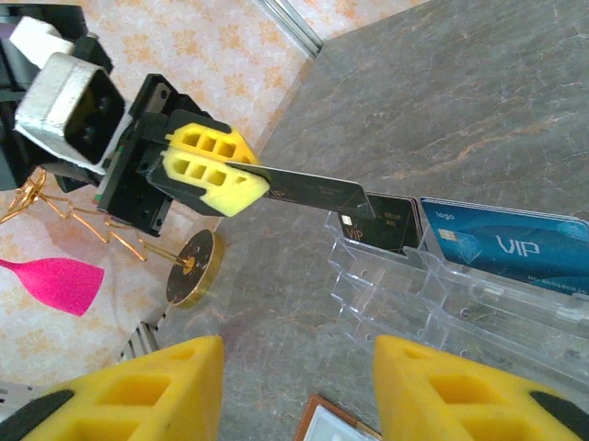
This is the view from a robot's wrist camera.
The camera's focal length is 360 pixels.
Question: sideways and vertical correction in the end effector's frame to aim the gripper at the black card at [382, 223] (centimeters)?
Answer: Right 6.2cm / down 4.8cm

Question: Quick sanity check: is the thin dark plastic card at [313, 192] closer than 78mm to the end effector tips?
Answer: No

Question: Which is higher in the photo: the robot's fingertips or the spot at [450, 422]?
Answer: The robot's fingertips

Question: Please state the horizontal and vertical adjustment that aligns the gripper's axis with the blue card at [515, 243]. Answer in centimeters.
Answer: Right 11.3cm / down 2.1cm

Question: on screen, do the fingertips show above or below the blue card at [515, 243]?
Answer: Below

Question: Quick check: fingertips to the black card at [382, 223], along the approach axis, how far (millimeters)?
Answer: ~169mm

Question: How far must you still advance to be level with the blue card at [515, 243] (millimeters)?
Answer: ~92mm

